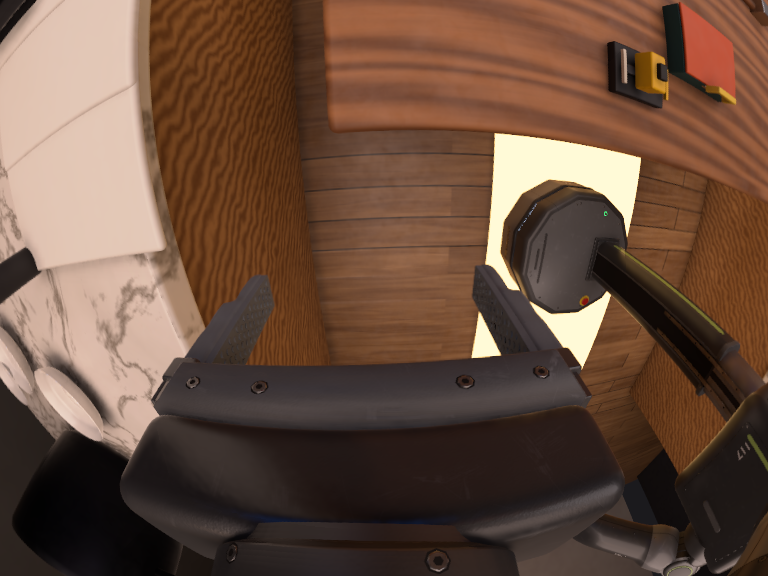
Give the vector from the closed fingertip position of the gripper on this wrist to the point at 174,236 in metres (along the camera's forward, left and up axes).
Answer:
(0.188, 0.281, 0.069)

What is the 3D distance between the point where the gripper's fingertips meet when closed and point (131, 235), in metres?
0.296

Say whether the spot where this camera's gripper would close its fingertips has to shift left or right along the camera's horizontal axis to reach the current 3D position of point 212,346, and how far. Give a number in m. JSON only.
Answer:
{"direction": "left", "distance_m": 0.058}

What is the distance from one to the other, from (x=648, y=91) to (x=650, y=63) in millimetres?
46

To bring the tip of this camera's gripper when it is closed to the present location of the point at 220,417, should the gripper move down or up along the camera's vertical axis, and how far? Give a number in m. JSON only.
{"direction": "down", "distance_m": 0.031}

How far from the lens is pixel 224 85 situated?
0.476 metres

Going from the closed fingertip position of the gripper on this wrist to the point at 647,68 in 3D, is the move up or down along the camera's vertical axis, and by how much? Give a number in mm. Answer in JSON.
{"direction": "up", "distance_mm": 289}

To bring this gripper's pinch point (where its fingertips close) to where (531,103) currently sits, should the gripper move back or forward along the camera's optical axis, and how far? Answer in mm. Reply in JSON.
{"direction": "forward", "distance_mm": 155}

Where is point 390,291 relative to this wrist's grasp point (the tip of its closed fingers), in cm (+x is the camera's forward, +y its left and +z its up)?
(122.1, -3.6, -1.7)

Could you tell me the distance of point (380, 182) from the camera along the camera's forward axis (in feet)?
3.762

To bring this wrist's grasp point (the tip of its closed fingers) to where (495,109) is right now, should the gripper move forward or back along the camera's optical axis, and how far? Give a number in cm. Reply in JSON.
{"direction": "forward", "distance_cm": 16.3}

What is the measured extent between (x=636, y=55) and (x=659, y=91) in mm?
61

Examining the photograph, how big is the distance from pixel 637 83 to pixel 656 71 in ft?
0.127

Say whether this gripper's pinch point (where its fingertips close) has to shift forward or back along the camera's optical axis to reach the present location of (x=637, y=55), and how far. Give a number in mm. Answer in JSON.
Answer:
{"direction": "forward", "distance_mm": 67}

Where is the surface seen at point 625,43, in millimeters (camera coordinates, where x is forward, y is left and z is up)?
(250, -359, 363)

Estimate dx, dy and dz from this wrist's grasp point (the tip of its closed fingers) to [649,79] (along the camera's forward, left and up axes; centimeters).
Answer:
(6.5, -35.6, 27.3)

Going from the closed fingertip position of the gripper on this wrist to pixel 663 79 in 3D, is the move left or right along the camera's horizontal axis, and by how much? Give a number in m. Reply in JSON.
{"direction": "right", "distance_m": 0.369}

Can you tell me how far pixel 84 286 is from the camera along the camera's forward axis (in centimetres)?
31.8

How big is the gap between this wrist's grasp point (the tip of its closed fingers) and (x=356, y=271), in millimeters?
1179

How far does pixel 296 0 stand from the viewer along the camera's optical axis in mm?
768
